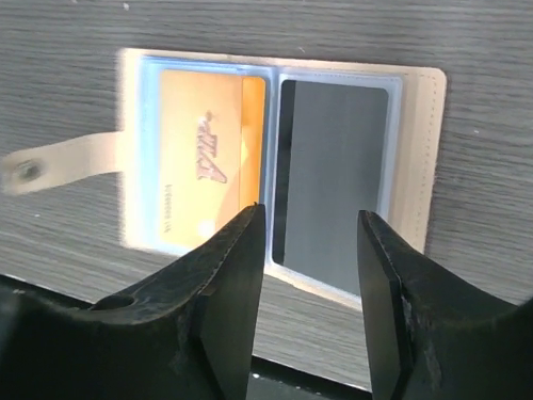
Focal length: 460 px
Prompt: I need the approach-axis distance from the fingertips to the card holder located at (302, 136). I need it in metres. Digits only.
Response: 0.066

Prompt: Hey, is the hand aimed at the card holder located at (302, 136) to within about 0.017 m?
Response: no

